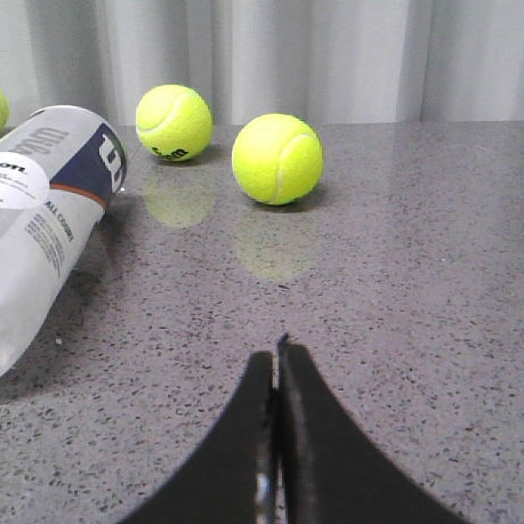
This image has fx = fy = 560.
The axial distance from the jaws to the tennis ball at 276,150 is 294 mm.
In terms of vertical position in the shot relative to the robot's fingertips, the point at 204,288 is further up.
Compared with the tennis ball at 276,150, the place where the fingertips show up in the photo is lower.
